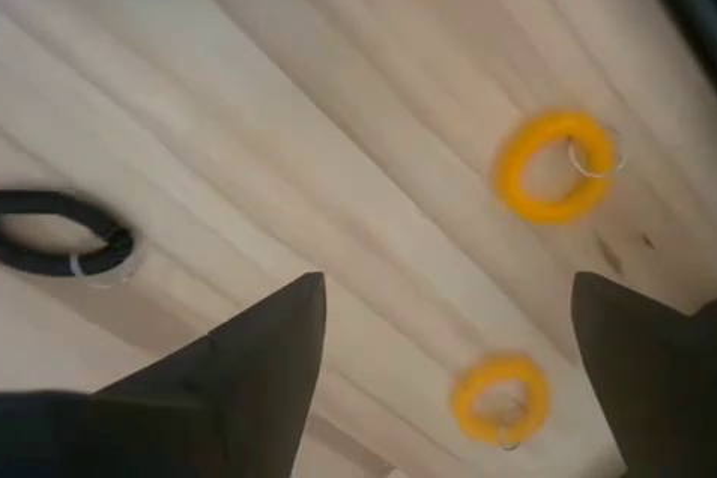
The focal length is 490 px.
Operator: Depth of the black keychain at (47, 230) from the viewer? [cm] No need to be exact. Answer in JSON.
Robot: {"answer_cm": 20}
Operator: Would a move to the left bring the gripper in line with the black keychain at (47, 230)? Answer in JSON.
Robot: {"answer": true}
